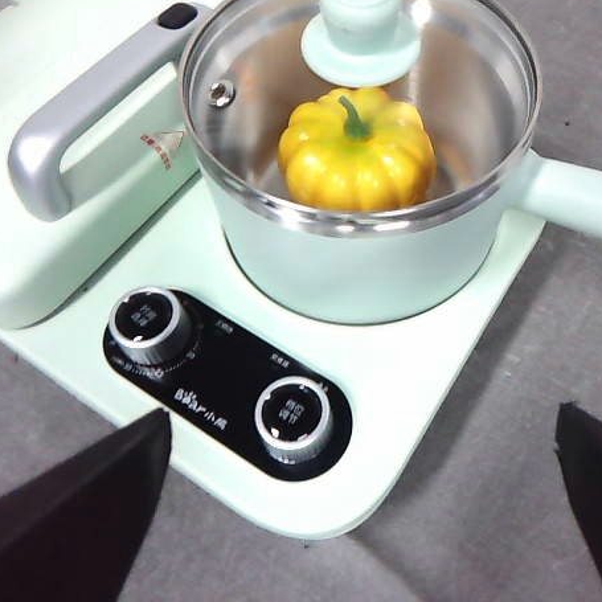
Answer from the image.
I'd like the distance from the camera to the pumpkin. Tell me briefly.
Estimated at 29.1 centimeters.
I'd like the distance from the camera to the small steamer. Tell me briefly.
Estimated at 24.1 centimeters.
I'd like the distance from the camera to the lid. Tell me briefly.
Estimated at 22.4 centimeters.
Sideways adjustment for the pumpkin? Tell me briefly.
About 0.3 centimeters to the left, I think.
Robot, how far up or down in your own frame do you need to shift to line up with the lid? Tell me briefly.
Approximately 8.0 centimeters up.
